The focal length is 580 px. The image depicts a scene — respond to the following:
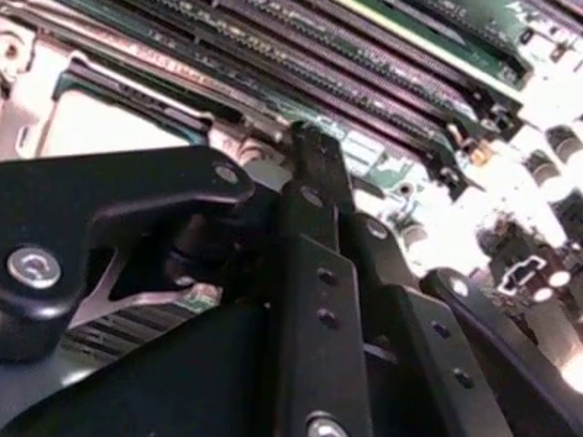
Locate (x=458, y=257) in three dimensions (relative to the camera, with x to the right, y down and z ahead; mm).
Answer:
(53, 12, 188)

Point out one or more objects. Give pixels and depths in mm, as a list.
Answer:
- cover (10, 70): 146 mm
- cpu (107, 122): 150 mm

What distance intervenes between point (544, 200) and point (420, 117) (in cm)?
5.1

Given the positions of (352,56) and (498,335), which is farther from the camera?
(352,56)

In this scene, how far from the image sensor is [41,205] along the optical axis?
0.081 m

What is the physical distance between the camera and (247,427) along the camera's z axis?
7.0 cm

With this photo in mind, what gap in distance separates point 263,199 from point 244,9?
49mm

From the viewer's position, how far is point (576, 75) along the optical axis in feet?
0.499

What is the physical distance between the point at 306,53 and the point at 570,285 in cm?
11.7

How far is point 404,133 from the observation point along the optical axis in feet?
0.512

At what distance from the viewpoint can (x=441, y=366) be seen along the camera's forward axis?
3.41 inches

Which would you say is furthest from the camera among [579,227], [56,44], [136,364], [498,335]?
[579,227]

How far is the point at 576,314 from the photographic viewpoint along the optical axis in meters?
0.185

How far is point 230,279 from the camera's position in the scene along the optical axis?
11.2cm

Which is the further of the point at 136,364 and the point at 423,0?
the point at 423,0

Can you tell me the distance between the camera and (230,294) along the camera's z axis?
111 millimetres

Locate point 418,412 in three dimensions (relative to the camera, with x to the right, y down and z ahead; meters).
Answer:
(0.018, 0.027, 0.083)

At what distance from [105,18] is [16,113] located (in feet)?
0.118
